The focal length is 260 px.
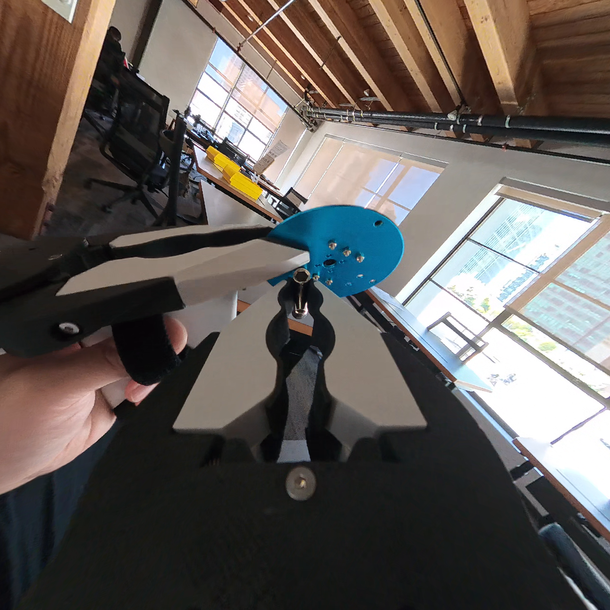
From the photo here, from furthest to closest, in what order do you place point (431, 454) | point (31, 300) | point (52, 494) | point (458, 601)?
point (52, 494) > point (31, 300) > point (431, 454) > point (458, 601)

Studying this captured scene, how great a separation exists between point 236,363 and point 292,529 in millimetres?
47

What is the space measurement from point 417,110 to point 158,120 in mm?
4946

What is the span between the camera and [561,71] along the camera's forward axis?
258.8 centimetres

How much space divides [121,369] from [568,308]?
13.496 feet

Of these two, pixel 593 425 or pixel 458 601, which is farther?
pixel 593 425

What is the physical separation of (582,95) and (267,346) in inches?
174.55

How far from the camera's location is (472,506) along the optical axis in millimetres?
50

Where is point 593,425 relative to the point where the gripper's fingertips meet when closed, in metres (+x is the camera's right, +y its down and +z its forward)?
(2.818, 1.195, 2.349)

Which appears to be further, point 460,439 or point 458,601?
point 460,439

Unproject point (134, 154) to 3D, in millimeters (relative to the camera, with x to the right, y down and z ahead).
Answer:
(-1364, -1204, 2044)

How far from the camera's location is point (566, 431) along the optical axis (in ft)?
8.566

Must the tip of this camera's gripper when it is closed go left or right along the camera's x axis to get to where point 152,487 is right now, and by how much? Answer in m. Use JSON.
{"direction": "left", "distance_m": 0.030}

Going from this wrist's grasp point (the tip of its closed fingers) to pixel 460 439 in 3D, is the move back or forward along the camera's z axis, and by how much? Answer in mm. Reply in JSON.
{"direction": "back", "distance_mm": 92}

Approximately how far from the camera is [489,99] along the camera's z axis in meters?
3.410

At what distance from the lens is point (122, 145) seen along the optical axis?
6.723 ft

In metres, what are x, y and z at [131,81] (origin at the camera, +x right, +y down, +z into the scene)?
(-1.214, -1.562, 1.789)

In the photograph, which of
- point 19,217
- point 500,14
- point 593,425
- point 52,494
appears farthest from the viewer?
point 593,425

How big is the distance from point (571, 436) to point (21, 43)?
4749 mm

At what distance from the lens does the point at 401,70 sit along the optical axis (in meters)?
4.155

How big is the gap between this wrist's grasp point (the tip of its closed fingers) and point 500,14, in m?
3.732

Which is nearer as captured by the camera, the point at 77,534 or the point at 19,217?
the point at 77,534

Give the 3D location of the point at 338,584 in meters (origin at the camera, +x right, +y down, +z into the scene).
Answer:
(0.005, 0.042, 0.039)

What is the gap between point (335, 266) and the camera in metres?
0.145

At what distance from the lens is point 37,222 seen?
1.364 m

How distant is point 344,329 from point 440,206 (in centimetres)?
478.6

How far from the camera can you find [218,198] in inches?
53.93
